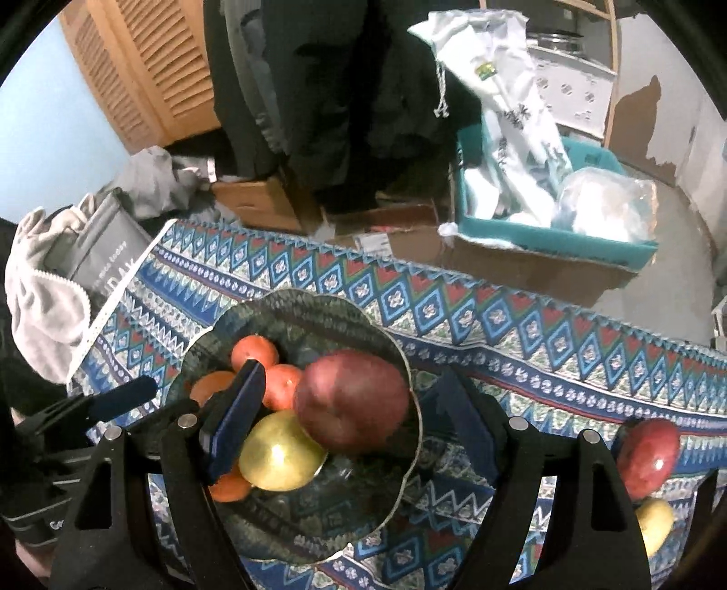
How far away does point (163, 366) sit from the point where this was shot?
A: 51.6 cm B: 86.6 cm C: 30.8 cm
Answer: C
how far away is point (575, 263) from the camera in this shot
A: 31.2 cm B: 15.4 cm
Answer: A
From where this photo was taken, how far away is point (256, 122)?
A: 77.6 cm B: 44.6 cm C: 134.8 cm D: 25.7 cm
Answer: B
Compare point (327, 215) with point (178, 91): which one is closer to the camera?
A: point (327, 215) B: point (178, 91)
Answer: B
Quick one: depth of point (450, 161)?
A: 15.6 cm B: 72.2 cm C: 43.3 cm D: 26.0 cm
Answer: C
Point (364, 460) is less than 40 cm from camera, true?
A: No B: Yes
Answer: B
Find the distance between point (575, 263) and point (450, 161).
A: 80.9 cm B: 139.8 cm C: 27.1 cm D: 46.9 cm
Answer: C
